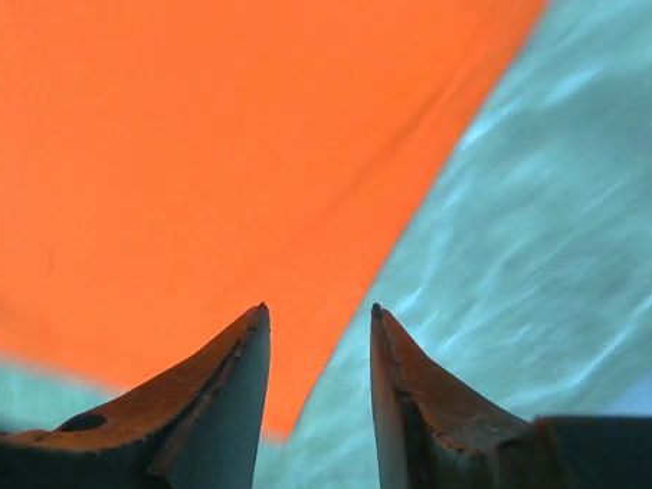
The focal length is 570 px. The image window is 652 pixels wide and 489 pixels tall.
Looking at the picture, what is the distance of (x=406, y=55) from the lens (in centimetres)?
23.7

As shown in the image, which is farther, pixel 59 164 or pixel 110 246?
pixel 110 246

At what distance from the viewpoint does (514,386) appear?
1.135 feet

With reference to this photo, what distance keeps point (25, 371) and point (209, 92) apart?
22.6 centimetres

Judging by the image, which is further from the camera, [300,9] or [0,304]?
[0,304]

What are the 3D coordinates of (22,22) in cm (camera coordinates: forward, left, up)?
(23.6, 12.6, 9.2)

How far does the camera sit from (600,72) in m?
0.237

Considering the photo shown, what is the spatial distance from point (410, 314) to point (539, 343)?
0.079m

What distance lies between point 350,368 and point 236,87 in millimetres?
181

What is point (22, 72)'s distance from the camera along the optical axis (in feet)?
0.813

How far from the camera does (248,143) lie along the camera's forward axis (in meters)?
0.262

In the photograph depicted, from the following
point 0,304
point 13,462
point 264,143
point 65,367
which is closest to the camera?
point 13,462

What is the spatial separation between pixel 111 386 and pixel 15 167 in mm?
154

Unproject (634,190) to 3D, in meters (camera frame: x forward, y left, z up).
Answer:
(0.267, -0.148, 0.026)

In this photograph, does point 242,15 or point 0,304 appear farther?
point 0,304

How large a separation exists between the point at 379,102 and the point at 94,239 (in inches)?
6.41

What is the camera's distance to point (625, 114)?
247mm

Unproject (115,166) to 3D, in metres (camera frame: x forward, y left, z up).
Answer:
(0.271, 0.100, 0.037)

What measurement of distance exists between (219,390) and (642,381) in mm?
330

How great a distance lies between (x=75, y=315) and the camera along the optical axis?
12.84 inches

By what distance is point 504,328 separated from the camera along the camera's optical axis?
0.320 meters

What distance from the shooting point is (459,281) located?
30.2 centimetres

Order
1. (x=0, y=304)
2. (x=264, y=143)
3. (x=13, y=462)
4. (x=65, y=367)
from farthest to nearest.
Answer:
(x=65, y=367)
(x=0, y=304)
(x=264, y=143)
(x=13, y=462)
